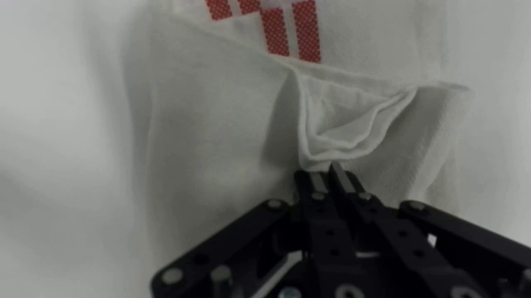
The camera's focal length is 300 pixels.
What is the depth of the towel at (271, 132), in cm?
16.4
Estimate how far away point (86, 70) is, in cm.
14.8
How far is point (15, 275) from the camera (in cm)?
17.0
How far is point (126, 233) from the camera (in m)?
0.172
